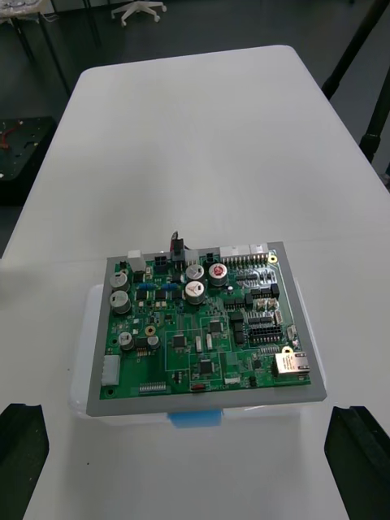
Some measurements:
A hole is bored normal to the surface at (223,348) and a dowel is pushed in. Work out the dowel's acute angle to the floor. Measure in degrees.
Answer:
87
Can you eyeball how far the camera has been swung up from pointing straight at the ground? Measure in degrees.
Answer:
39
